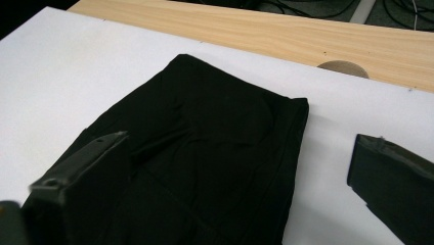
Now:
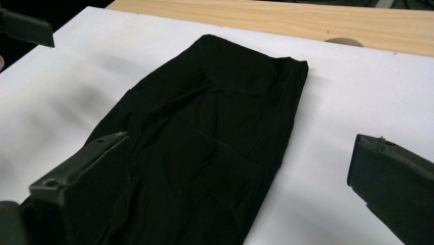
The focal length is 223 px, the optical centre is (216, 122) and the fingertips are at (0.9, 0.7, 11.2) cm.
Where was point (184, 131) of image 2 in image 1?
[155, 193]
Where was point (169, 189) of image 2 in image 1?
out of view
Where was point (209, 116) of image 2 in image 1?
[187, 175]
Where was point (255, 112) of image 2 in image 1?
[246, 171]
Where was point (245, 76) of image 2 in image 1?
[231, 114]
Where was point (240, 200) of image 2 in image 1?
out of view
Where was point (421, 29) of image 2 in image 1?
[430, 54]
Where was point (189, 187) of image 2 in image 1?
out of view
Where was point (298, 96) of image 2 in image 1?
[298, 148]
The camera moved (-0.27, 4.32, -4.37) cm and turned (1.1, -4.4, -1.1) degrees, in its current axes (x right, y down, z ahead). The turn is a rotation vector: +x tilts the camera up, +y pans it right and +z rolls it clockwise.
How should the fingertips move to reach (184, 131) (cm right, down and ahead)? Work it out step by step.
Match in image 1: (155, 193)
Lens distortion: small
With the camera's turn undone = (155, 193) rotated by (-1.1, 4.4, 1.1) degrees = (171, 195)
Disparity in y = 195 - 131 = 64 px
Pixels from centre = 195 - 122 = 73 px
Depth = (focal length × move down - pixels from centre × move ahead) / disparity = (223 × 4.32 - 73 × (-4.37)) / 64 = (963.36 - (-319.01)) / 64 = 1282.37 / 64 = 20.0 cm
Right of the camera = (x - centre x) × depth / focal length = (184 - 216) × 20.0 / 223 = -2.9 cm
Down from the camera = (y - centre y) × depth / focal length = (131 - 122) × 20.0 / 223 = 0.8 cm
Offset = (right, down, depth) - fingertips = (-2.9, 0.8, 20.0) - (0.9, 0.7, 11.2) = (-3.8, 0.1, 8.8) cm
Would closing now pinch that exact spot? no
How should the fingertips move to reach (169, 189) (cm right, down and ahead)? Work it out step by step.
Match in image 1: out of view, so can't triangulate
Estimated depth ≈ 17.3 cm
Right of the camera = (x - centre x) × depth / focal length = (169 - 216) × 17.3 / 223 = -3.6 cm
Down from the camera = (y - centre y) × depth / focal length = (189 - 122) × 17.3 / 223 = 5.2 cm
Offset = (right, down, depth) - fingertips = (-3.6, 5.2, 17.3) - (0.9, 0.7, 11.2) = (-4.5, 4.5, 6.1) cm
Would closing now pinch that exact spot? no
